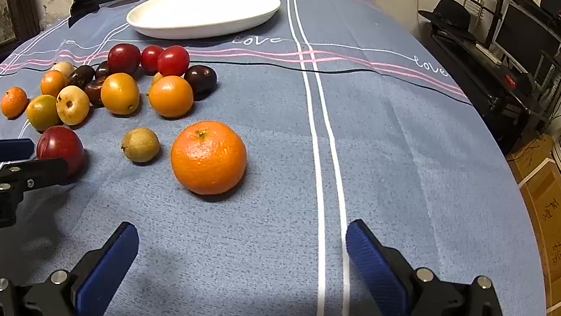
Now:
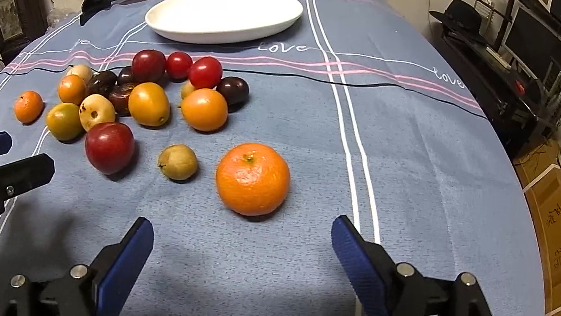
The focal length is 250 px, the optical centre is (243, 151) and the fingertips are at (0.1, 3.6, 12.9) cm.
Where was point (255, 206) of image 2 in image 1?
[206, 182]
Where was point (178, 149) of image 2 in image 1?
[139, 131]
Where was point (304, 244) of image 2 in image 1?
[262, 225]
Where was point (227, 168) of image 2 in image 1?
[180, 144]
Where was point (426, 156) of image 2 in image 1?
[402, 137]
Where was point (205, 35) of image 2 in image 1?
[179, 30]
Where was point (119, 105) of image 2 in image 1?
[93, 96]
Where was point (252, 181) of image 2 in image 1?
[201, 156]
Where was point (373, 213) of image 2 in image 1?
[340, 194]
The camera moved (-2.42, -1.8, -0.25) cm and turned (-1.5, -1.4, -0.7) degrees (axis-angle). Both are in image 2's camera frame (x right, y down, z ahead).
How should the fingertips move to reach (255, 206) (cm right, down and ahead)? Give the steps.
Match in image 1: (206, 182)
Lens distortion: small
Without the rotation = (206, 182) rotated by (1.5, 1.4, 0.7) degrees = (212, 175)
Shift in x = 212 − 255 = -43 px
Pixels from centre = 212 − 243 = -31 px
Depth = (focal length × move right − pixels from centre × move ahead) ÷ shift = (250 × (-2.42) − (-31) × (-0.25)) ÷ (-43) = (-605 − 7.75) ÷ (-43) = -612.75 ÷ (-43) = 14.2 cm
Right of the camera = (x − centre x) × depth ÷ focal length = (255 − 243) × 14.2 ÷ 250 = 0.7 cm
Down from the camera = (y − centre y) × depth ÷ focal length = (206 − 151) × 14.2 ÷ 250 = 3.1 cm
Offset = (right, down, depth) − fingertips = (0.7, 3.1, 14.2) − (0.1, 3.6, 12.9) = (0.6, -0.5, 1.3) cm
Between the fingers? maybe
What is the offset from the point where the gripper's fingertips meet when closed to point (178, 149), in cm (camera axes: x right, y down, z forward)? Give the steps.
Match in image 1: (139, 131)
Lens distortion: too large to triangulate
Depth ≈ 16.8 cm
Right of the camera = (x − centre x) × depth ÷ focal length = (178 − 243) × 16.8 ÷ 250 = -4.4 cm
Down from the camera = (y − centre y) × depth ÷ focal length = (149 − 151) × 16.8 ÷ 250 = -0.1 cm
Offset = (right, down, depth) − fingertips = (-4.4, -0.1, 16.8) − (0.1, 3.6, 12.9) = (-4.5, -3.7, 3.9) cm
Between the fingers? no
